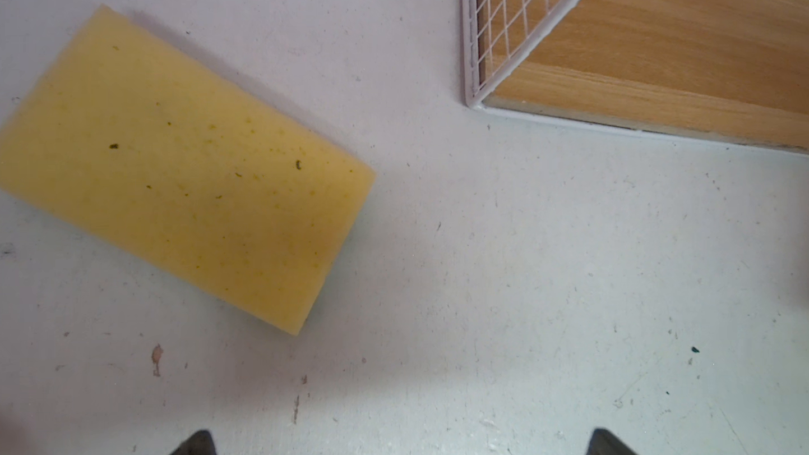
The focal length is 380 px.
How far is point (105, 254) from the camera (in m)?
0.143
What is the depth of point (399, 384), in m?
0.166
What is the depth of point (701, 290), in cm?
22.0
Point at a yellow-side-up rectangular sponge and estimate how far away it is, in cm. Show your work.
Location: (136, 146)
Edges: (134, 254), (222, 79)
Size in pixels = √((222 - 134)² + (254 - 79)²) = 196 px
Real size ≈ 6.8 cm
Distance = focal length × real size / size in pixels = 380 × 6.8 / 196 = 13.2 cm
